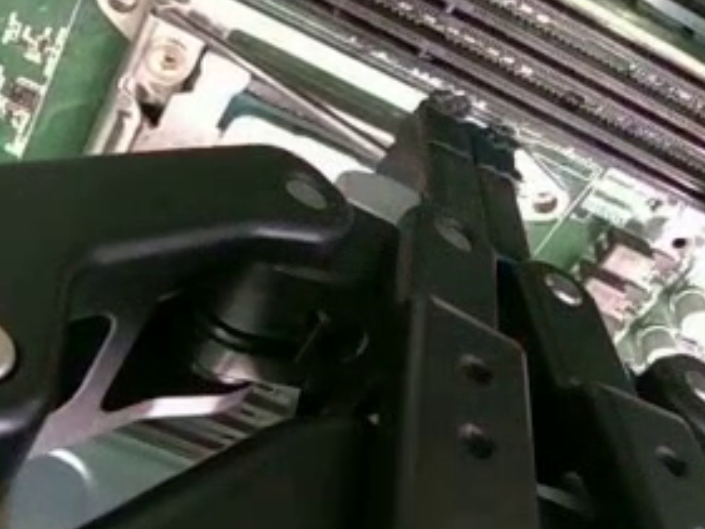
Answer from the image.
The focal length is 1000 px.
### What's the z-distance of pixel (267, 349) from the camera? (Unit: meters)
0.110 m.

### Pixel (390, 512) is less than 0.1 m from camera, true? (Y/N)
Y

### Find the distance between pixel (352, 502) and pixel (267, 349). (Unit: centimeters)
Estimated: 3.2 cm.

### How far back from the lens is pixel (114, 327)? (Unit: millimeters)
I'd estimate 96 mm.

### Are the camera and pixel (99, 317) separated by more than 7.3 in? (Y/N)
N

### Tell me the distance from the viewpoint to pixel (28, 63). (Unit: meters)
Maybe 0.195 m.

